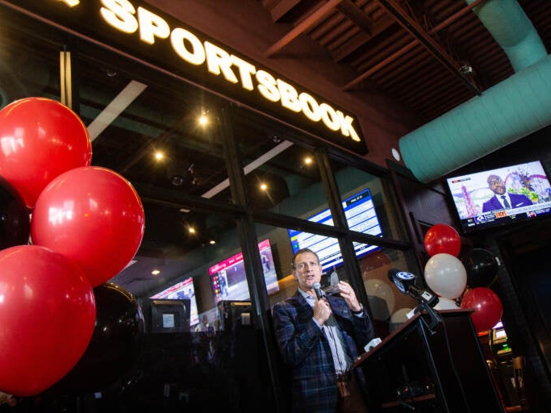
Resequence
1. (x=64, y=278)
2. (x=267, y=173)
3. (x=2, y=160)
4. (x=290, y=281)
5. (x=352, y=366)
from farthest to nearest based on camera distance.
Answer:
(x=267, y=173) → (x=290, y=281) → (x=352, y=366) → (x=2, y=160) → (x=64, y=278)

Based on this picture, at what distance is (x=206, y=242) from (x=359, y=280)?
1431mm

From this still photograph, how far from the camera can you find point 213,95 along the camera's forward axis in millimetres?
3458

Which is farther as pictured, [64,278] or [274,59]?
[274,59]

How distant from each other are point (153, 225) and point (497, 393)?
225 centimetres

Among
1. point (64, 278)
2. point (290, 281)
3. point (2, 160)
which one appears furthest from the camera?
point (290, 281)

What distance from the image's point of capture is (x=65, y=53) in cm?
260

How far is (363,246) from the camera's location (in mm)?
4584

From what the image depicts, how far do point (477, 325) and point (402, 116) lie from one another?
3.48 meters

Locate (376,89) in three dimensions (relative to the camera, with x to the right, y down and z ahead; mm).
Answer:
(1416, -1646, 6182)

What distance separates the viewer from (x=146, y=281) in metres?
2.69

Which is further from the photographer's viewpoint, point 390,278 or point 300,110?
point 300,110

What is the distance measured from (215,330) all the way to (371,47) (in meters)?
4.25

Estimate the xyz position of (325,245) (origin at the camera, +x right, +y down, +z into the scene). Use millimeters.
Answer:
(459, 359, 4052)

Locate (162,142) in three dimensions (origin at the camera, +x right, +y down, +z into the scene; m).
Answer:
(-0.86, -0.49, 3.39)

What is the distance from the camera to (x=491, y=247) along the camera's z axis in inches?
287

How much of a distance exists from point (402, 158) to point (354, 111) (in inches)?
38.4

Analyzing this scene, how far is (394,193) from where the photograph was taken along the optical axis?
17.2 ft

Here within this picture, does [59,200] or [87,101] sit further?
[87,101]

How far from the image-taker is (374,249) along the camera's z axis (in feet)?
15.4

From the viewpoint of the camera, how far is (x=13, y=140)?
4.61 ft

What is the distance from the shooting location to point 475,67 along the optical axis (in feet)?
20.6

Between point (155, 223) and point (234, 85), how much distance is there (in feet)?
4.44
